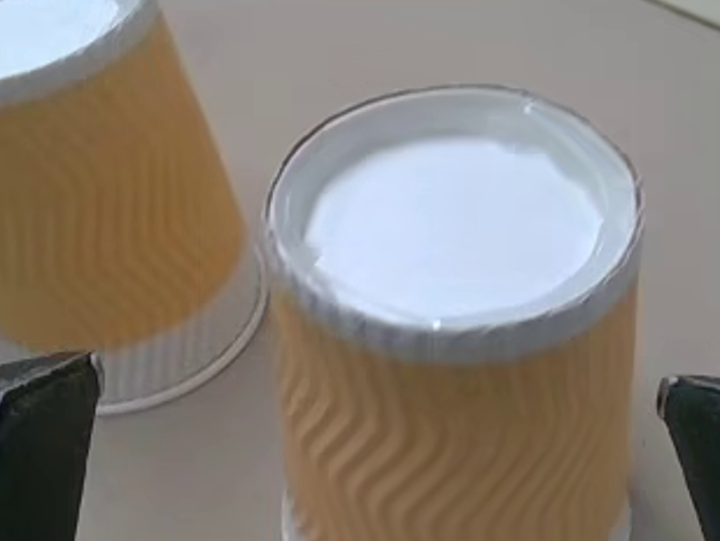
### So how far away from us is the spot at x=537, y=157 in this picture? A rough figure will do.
Estimated at 14 centimeters.

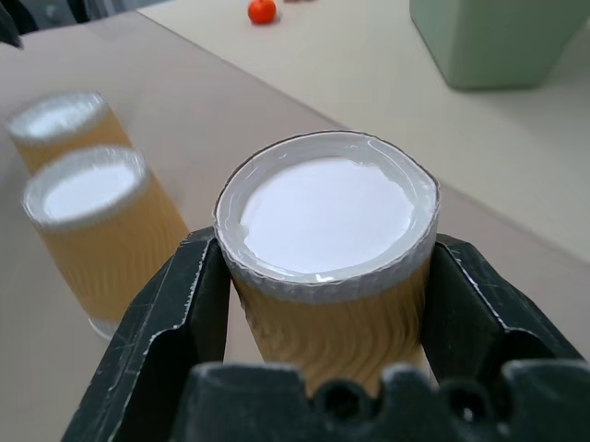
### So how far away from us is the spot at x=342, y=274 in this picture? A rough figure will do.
Estimated at 7 centimeters.

